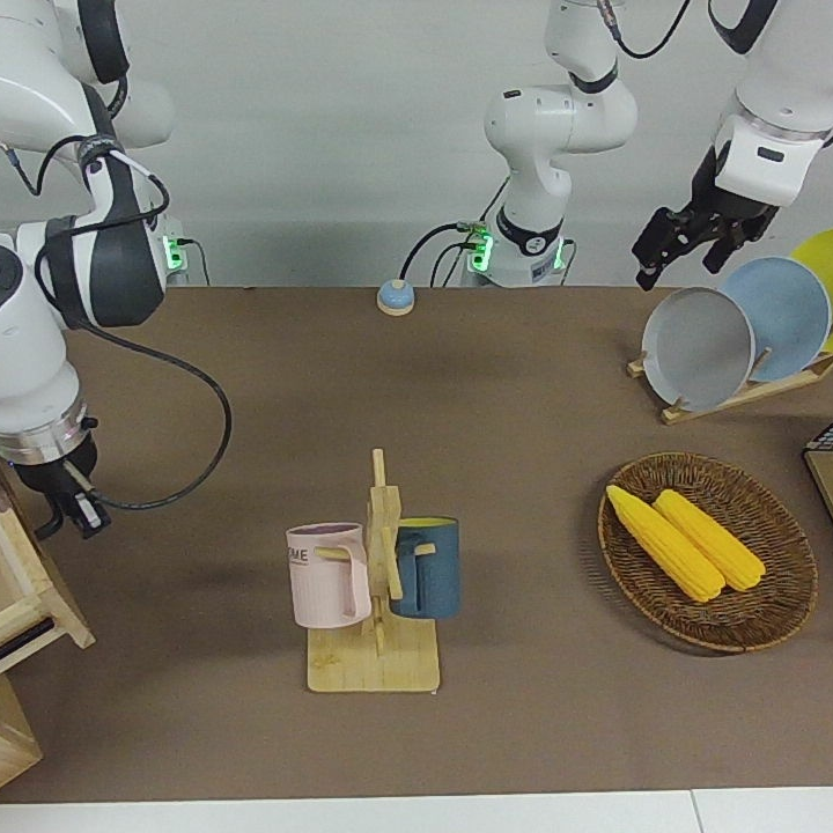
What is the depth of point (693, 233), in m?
0.720
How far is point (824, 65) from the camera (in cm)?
55.2
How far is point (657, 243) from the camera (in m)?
0.716
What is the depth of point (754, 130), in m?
0.612
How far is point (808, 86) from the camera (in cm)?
56.9
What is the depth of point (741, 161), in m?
0.605
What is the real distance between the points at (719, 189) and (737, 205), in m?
0.023
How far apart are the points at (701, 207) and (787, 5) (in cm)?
18.0
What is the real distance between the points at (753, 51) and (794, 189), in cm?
12.5
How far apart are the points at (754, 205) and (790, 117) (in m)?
0.096
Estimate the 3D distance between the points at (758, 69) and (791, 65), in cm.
3.6
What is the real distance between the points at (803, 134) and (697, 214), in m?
0.117
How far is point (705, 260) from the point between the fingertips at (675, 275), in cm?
4.5
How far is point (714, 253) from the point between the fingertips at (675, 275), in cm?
4.9
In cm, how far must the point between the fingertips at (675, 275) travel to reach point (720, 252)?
5.1
